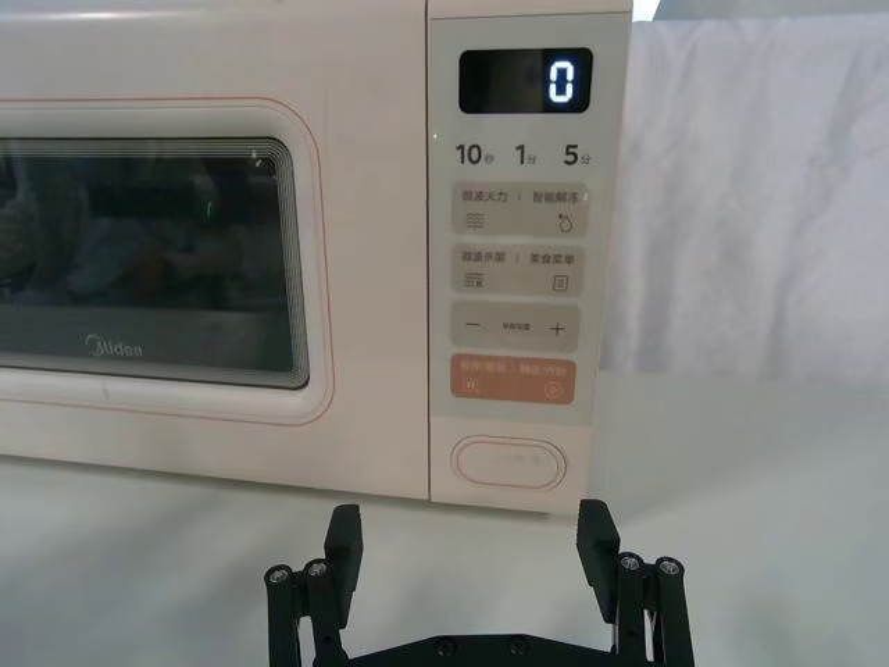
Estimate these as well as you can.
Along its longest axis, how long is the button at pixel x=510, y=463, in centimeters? 5.7
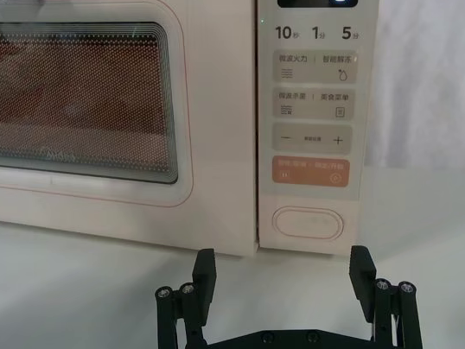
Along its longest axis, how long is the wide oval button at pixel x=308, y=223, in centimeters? 5.7
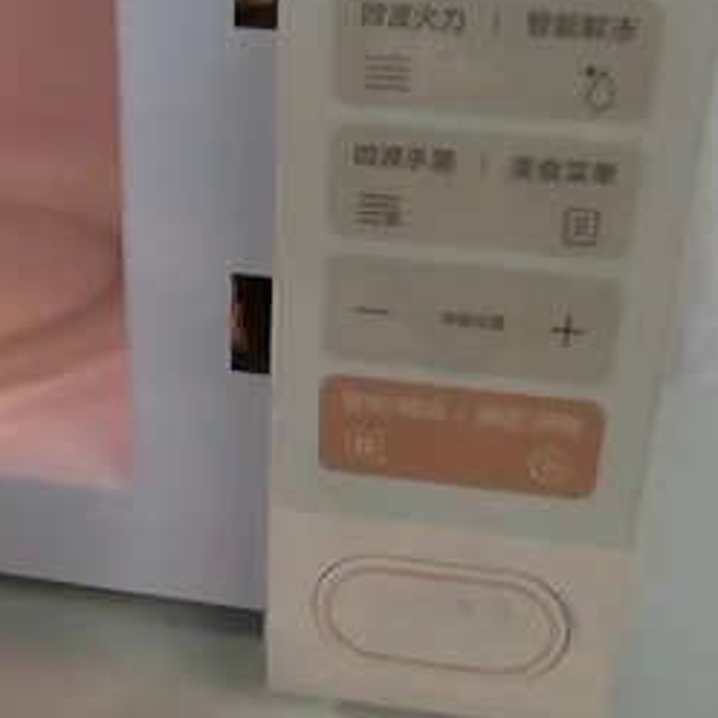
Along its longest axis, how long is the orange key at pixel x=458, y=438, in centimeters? 5.9
